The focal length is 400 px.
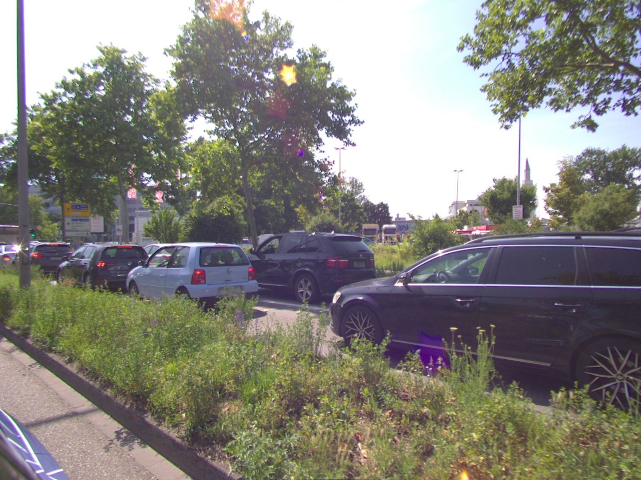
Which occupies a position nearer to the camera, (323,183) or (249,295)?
(249,295)

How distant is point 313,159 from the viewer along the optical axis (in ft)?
54.5

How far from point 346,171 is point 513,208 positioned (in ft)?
74.2

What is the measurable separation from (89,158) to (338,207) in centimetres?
2080

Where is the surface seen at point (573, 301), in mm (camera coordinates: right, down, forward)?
(2190, 519, 3355)

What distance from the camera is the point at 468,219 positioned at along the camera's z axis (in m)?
61.3

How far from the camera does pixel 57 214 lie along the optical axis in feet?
129

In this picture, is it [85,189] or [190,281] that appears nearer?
[190,281]

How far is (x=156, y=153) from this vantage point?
27.7 meters

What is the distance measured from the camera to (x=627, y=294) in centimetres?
317

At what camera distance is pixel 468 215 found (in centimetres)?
6011

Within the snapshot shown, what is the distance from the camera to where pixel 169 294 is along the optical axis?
811cm

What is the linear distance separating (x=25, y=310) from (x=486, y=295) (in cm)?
830

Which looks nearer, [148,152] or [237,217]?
[148,152]

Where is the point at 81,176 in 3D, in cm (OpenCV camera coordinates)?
(-1698, -441, 2924)

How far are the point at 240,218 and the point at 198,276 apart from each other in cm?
2897

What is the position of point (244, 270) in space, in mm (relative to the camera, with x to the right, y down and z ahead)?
(-1584, 624, 8447)

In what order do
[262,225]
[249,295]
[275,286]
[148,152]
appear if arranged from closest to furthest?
[249,295]
[275,286]
[148,152]
[262,225]

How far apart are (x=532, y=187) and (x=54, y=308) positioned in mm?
40052

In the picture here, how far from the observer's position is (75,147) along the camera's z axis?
25.9 m

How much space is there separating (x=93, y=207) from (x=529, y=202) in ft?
134

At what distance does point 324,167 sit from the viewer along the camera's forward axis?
18036mm

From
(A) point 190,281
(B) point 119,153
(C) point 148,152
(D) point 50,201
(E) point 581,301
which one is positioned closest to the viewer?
(E) point 581,301
